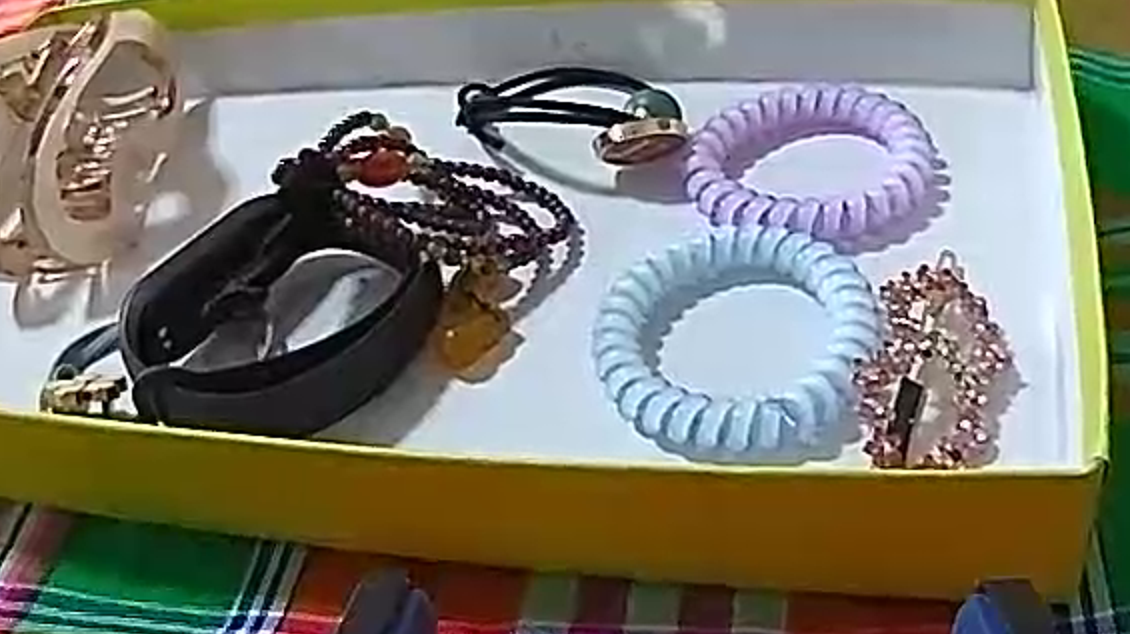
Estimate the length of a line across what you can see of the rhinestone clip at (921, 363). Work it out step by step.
Real size ≈ 2.7 cm
Opposite edges: (869, 363), (1017, 363)
Apparent size = 1017 - 869 = 148 px
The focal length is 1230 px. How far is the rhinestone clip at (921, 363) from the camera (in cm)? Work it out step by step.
Distance = focal length × real size / apparent size = 1230 × 2.7 / 148 = 22.4 cm
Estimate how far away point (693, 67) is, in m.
0.300
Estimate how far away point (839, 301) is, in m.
0.228
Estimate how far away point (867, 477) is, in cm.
16.9
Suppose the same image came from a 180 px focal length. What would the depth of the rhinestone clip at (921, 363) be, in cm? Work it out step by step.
Distance = focal length × real size / apparent size = 180 × 2.7 / 148 = 3.3 cm
